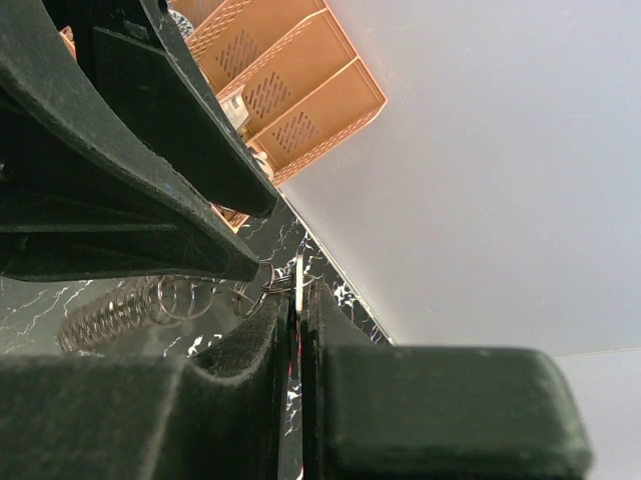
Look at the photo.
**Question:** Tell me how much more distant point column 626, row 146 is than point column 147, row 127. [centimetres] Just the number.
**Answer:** 40.3

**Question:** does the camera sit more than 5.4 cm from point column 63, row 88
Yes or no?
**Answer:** yes

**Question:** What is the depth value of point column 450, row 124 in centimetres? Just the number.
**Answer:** 62.6

